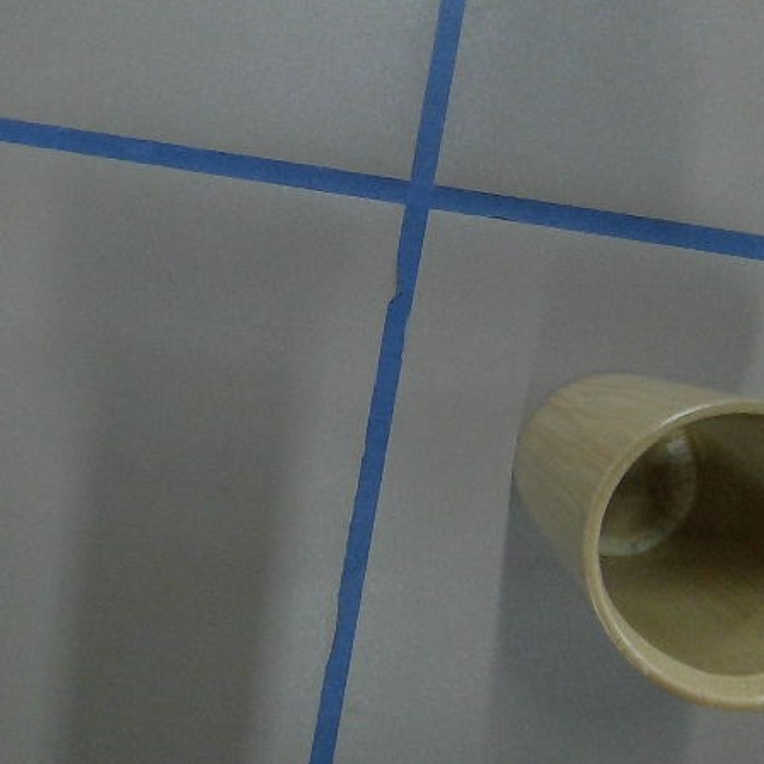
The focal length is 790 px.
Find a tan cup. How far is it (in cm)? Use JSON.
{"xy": [718, 520], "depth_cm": 30.6}
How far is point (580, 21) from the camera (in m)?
0.33
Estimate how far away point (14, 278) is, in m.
0.34
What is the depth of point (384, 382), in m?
0.34
